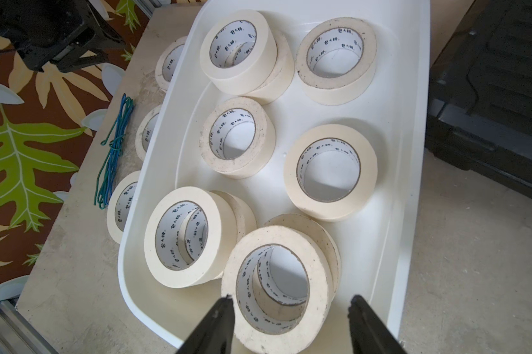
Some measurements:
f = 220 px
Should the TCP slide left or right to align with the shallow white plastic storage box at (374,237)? Right
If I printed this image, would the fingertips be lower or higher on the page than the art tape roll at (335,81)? Lower
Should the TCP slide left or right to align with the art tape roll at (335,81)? Right
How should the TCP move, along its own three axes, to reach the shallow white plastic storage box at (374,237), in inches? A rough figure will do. 4 in to the right, then 3 in down, then 6 in forward
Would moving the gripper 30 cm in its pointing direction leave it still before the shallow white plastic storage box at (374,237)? No
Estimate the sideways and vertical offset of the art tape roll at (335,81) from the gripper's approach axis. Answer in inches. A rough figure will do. 2 in to the right, then 3 in up
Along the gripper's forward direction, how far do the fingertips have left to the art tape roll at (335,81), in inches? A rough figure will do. 10 in
